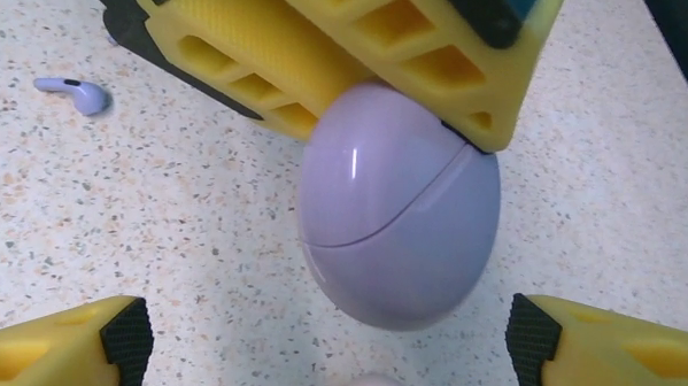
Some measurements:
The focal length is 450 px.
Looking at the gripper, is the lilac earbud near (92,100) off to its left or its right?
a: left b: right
a
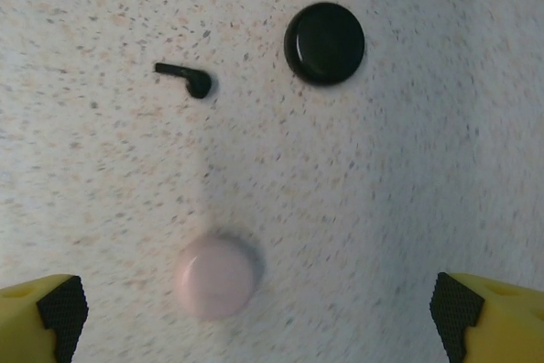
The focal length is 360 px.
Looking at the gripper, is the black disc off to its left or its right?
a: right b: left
a
